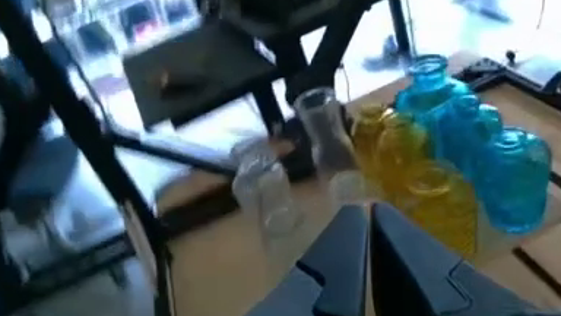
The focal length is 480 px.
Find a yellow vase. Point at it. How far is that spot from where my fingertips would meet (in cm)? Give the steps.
Where the fingertips would meet: pixel (366, 222), depth ≈ 10.9 cm
Yellow vase: pixel (439, 201), depth ≈ 40.4 cm
Forward = object depth − fingertip depth = 40.4 − 10.9 = 29.5 cm
Right of the fingertips ≈ 9.0 cm
Down from the fingertips ≈ 3.2 cm
Distance = √(forward² + right² + down²) = √(29.5² + 9.0² + 3.2²) = 31.0 cm
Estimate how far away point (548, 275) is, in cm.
57.9
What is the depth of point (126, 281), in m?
0.794
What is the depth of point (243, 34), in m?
1.379
